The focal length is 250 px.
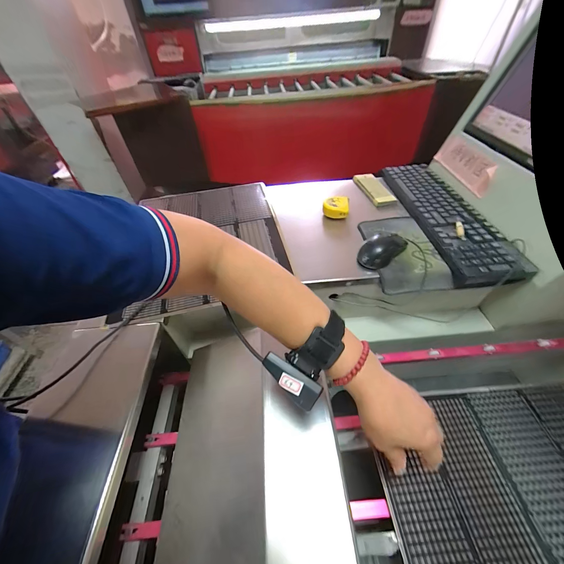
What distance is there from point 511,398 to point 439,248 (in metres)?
0.268

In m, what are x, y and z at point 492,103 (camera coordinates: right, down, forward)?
(0.470, -0.398, 0.565)

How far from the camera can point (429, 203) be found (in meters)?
0.573

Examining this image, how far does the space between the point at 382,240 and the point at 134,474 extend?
0.552 meters

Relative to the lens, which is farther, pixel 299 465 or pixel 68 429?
pixel 68 429

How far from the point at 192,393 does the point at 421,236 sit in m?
0.525

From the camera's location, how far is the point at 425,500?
318mm

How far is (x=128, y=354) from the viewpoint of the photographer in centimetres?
41.8

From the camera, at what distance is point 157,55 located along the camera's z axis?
1723mm

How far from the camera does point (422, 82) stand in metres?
1.388

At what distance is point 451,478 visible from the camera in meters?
0.333

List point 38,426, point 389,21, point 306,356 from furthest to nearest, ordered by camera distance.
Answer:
1. point 389,21
2. point 38,426
3. point 306,356

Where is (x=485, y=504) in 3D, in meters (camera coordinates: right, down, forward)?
(0.252, 0.275, 0.313)

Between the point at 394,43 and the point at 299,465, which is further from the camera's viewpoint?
the point at 394,43

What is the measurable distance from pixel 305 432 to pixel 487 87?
2.626 ft

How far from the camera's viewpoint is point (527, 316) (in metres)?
0.488

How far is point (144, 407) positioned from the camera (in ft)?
1.400

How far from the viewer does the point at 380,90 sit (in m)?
1.412

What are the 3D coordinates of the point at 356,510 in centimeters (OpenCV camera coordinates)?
(9.5, 29.3, 32.5)

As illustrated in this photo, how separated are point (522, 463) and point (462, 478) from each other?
8.7 cm

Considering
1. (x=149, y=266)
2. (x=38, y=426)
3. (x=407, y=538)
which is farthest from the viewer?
(x=38, y=426)

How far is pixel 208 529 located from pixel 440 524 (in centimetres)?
27.3
